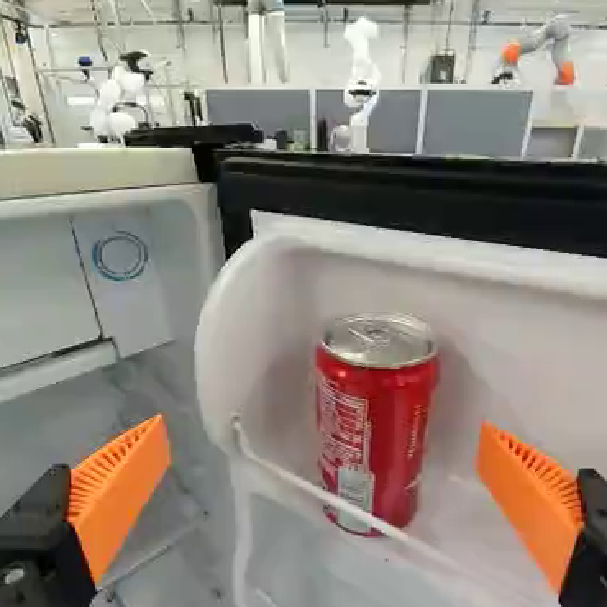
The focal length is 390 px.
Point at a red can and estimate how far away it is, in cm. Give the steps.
Location: (378, 422)
Edges: (317, 421), (427, 421)
Size in the image = 427 - 317 = 110 px
True size ≈ 5.0 cm
Distance = focal length · true size / size in the image = 390 · 5.0 / 110 = 17.7 cm
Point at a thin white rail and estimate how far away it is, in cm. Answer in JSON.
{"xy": [346, 504], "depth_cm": 18.5}
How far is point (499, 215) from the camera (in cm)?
16.0
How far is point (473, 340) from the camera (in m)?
0.18
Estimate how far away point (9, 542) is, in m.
0.10
